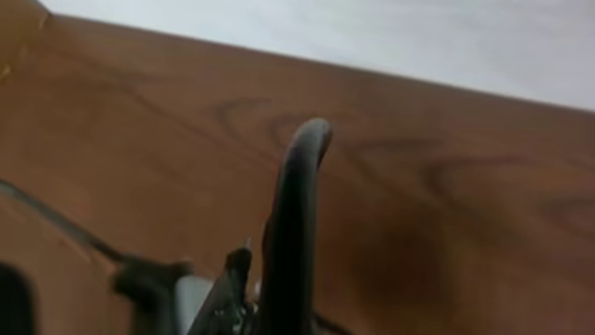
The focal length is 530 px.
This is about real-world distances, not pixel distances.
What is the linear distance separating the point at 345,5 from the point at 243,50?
234 millimetres

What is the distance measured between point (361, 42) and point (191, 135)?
259mm

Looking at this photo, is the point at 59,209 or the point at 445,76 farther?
the point at 59,209

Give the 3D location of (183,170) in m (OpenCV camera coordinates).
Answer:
(-0.150, 0.004, 0.677)

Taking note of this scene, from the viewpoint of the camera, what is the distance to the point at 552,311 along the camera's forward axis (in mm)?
468

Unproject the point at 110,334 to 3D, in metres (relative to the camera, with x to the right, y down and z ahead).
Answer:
(-0.221, 0.196, 0.614)

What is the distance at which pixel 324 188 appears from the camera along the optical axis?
59.2cm

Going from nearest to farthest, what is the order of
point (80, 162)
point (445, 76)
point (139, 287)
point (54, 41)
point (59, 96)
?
point (139, 287)
point (445, 76)
point (80, 162)
point (59, 96)
point (54, 41)

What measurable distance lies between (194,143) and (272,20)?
192 millimetres

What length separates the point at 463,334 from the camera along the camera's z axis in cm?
48.5

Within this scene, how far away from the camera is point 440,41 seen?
20.53 inches

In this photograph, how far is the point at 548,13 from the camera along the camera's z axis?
1.404ft

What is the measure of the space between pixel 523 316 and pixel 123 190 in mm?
492

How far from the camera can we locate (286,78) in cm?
67.7

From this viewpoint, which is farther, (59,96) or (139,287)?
(59,96)

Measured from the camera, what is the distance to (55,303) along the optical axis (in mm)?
662

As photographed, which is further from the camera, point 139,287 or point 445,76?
point 445,76

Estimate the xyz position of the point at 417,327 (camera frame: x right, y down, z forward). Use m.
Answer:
(0.107, 0.143, 0.500)

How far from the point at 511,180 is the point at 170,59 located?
504 mm

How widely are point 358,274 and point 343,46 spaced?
25.4 centimetres

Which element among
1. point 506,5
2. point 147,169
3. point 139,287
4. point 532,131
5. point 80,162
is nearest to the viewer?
point 139,287

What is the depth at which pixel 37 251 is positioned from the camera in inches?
28.10

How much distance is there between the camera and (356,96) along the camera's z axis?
24.68 inches
